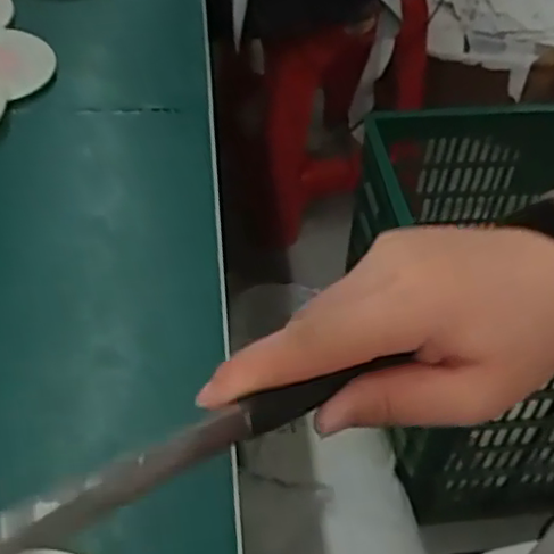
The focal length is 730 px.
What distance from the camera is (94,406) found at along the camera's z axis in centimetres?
32.9

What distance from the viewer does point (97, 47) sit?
550 mm

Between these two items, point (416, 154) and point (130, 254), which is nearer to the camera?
point (130, 254)

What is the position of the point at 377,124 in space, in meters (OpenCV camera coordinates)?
(0.144, -0.220, 1.063)

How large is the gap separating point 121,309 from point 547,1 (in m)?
1.591

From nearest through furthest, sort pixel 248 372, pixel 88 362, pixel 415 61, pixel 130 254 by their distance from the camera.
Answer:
pixel 248 372 → pixel 88 362 → pixel 130 254 → pixel 415 61

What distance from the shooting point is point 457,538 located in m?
0.623

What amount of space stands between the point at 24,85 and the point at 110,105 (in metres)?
0.057

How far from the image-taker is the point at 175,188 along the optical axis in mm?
449

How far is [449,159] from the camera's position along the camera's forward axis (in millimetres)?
1140

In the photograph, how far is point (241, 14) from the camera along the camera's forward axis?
1.116 metres

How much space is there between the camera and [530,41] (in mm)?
1609

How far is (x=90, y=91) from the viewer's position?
1.631ft

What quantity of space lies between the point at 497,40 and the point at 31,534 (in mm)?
1610

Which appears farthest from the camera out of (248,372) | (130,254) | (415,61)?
(415,61)

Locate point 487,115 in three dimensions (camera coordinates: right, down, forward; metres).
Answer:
(0.312, -0.240, 1.095)

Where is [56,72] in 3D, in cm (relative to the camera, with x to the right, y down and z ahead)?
(-15.2, -14.1, 50.6)

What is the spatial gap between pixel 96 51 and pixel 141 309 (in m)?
0.261

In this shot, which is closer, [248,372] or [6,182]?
[248,372]

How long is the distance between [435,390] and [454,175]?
3.073ft

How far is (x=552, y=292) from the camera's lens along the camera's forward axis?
268mm

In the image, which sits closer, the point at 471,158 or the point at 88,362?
the point at 88,362

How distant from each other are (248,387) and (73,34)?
39.9cm
